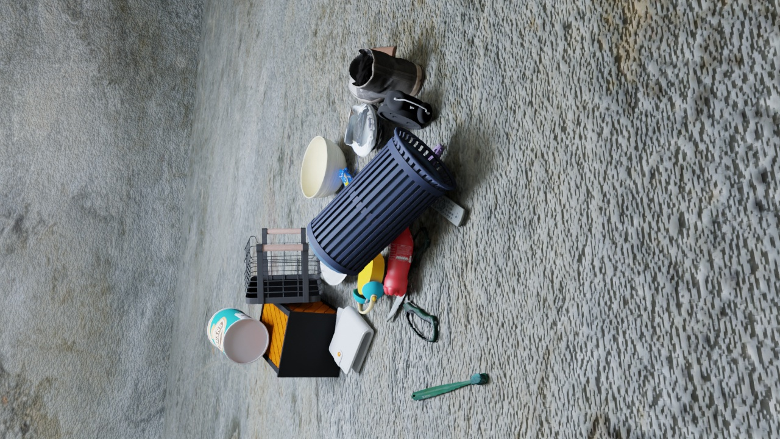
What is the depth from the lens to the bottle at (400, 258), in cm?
100.9
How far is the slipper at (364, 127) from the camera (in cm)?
120.1
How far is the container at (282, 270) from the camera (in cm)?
127.7
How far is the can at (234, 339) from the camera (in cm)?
125.4
